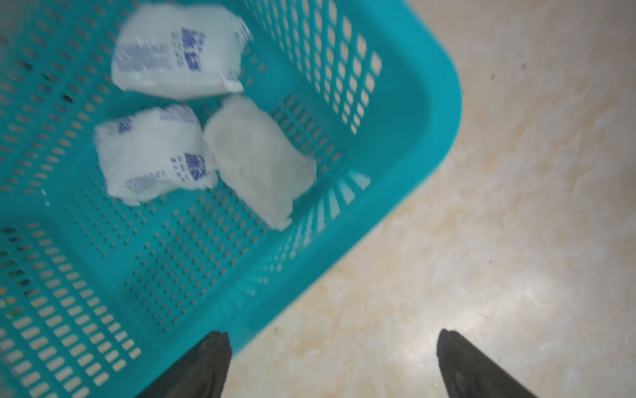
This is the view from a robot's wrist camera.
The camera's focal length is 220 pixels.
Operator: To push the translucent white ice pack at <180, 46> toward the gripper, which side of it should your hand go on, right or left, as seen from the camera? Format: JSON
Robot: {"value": "left"}
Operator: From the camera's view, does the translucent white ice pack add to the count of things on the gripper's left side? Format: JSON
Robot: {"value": "yes"}
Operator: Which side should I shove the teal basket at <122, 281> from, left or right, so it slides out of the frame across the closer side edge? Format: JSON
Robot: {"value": "right"}
